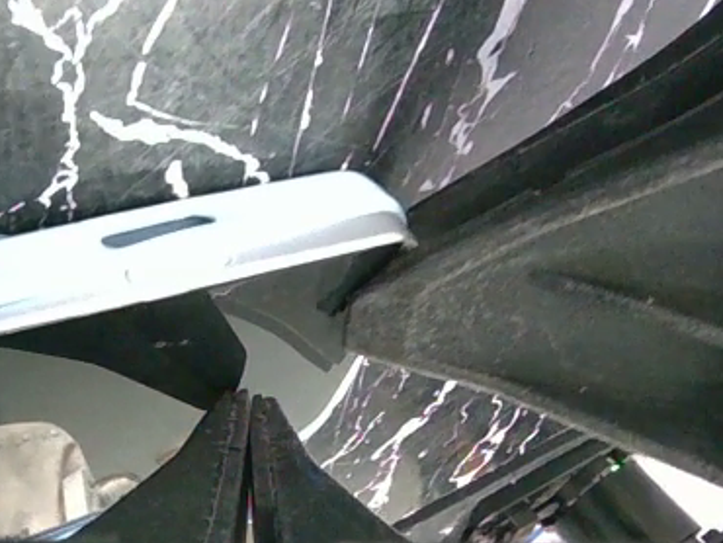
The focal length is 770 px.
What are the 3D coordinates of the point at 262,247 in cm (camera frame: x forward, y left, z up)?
(11.8, 1.5, 0.4)

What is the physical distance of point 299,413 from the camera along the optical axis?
0.19 meters

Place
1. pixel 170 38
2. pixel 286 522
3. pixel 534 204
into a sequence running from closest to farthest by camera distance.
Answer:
pixel 286 522 → pixel 170 38 → pixel 534 204

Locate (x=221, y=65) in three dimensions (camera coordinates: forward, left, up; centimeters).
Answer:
(11.1, 2.0, 3.0)

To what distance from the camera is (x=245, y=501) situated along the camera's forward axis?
10.1 cm

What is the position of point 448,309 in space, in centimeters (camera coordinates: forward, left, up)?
(13.6, -1.5, -0.7)

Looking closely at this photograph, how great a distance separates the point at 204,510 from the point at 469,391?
19.1 cm

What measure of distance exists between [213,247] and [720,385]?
86mm

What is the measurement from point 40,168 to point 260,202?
0.04 metres

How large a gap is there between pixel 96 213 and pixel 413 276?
0.05 metres

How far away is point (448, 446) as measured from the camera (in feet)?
0.96

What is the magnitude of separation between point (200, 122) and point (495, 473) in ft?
0.95

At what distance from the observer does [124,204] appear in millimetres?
116

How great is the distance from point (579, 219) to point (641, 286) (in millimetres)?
16

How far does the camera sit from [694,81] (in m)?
0.13

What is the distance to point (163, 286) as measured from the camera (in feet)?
0.35

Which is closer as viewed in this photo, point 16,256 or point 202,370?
point 16,256

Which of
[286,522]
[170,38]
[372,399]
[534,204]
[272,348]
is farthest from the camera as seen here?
[372,399]

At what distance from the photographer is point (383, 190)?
0.14 metres

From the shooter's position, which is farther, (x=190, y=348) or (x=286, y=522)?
(x=190, y=348)

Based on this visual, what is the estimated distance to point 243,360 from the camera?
144mm

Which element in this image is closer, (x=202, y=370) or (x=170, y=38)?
(x=170, y=38)

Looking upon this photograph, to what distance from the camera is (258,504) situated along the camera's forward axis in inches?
3.43
